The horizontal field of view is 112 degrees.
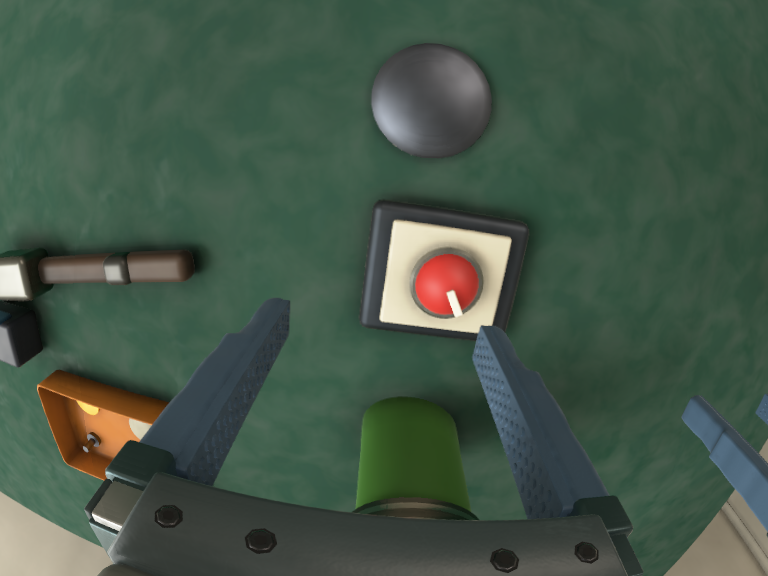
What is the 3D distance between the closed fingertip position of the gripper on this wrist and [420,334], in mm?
172

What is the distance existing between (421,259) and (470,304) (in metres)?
0.053

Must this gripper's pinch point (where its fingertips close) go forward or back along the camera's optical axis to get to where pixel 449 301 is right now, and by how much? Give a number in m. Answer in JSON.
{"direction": "forward", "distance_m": 0.118}

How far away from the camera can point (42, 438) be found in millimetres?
437

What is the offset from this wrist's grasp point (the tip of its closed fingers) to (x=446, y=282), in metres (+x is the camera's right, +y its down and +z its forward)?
(0.046, -0.022, 0.118)

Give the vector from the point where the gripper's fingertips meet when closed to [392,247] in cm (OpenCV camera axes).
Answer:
(0.7, -4.9, 13.4)

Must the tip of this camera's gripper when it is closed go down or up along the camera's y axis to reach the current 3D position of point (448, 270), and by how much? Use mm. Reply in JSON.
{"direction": "up", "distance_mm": 31}

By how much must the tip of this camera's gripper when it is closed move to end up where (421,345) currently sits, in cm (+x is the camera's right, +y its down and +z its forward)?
(3.5, 3.5, 19.2)

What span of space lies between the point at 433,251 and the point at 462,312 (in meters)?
0.055

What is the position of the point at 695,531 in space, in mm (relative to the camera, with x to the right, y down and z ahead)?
(613, 479, 497)

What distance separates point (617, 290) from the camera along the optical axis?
0.339m

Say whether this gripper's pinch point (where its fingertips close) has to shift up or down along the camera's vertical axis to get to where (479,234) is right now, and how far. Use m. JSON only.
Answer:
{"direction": "up", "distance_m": 0.059}

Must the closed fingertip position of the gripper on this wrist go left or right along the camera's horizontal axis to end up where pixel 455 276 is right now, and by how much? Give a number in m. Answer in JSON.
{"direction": "right", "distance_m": 0.052}

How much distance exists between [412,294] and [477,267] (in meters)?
0.054

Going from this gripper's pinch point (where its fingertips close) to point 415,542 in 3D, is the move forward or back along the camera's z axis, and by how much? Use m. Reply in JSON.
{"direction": "back", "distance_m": 0.116}

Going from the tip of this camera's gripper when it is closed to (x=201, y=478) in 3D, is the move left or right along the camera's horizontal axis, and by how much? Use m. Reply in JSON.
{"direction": "left", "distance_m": 0.042}

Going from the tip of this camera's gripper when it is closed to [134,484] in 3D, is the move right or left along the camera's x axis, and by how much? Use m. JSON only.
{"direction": "left", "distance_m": 0.048}

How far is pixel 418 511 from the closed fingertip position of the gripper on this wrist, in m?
0.152

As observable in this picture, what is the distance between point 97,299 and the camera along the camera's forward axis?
352 millimetres

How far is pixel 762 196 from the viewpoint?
0.297 metres
